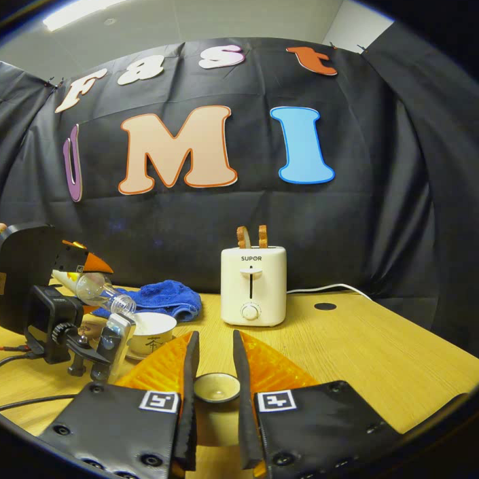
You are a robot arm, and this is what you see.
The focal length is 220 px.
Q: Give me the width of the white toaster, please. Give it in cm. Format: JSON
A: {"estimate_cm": 12.4}
